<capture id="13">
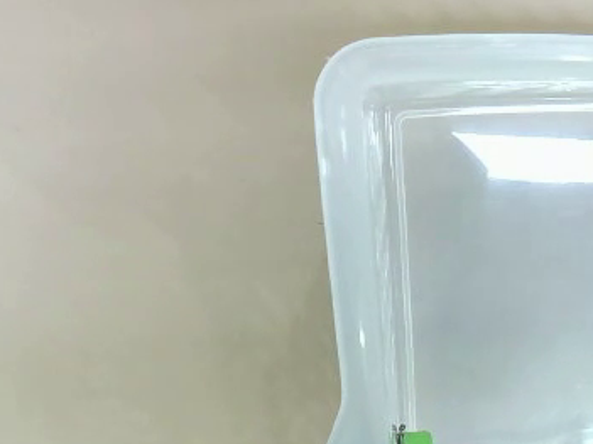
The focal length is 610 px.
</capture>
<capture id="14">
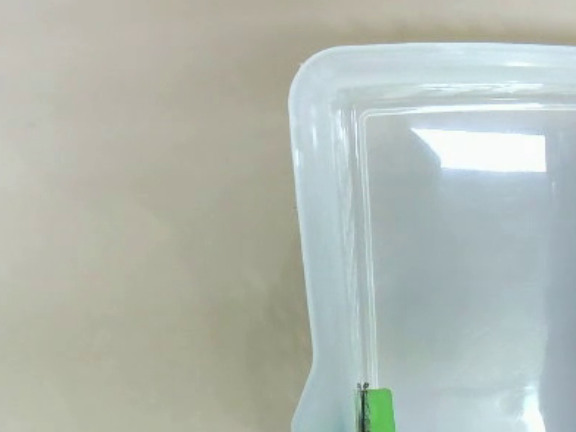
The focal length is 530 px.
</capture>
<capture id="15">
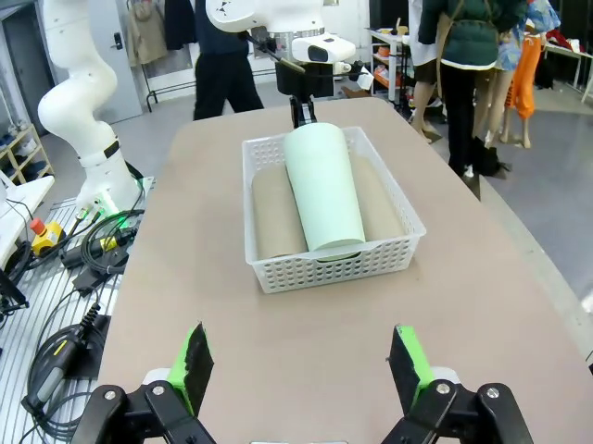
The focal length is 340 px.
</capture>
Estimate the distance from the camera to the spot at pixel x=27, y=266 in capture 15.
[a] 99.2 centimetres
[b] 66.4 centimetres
[b] 66.4 centimetres
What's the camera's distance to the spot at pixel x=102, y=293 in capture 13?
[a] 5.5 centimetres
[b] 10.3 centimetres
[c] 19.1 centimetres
[c] 19.1 centimetres
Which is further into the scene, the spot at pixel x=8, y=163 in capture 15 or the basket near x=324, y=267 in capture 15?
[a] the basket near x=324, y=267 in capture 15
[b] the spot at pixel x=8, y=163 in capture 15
[b] the spot at pixel x=8, y=163 in capture 15
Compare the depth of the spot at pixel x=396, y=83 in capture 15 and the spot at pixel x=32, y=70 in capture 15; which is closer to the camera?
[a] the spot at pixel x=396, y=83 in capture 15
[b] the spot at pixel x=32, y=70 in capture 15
[a] the spot at pixel x=396, y=83 in capture 15
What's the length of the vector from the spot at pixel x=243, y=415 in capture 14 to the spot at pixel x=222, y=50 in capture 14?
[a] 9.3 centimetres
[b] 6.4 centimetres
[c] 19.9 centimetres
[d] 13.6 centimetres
[d] 13.6 centimetres
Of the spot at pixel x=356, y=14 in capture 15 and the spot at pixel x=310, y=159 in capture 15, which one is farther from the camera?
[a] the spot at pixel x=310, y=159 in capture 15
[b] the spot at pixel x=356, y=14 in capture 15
[b] the spot at pixel x=356, y=14 in capture 15
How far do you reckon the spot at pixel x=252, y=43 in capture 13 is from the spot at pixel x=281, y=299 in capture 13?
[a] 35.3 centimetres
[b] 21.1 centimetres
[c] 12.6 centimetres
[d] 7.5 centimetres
[d] 7.5 centimetres
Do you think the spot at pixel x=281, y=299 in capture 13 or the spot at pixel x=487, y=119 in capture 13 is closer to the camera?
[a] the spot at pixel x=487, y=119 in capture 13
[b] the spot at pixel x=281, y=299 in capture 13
[a] the spot at pixel x=487, y=119 in capture 13
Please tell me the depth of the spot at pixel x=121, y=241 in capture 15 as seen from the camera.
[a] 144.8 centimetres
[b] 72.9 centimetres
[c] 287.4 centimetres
[b] 72.9 centimetres
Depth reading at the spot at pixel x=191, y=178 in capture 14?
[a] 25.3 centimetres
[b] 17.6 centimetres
[b] 17.6 centimetres
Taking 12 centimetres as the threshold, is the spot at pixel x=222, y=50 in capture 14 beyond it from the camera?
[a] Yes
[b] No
[a] Yes
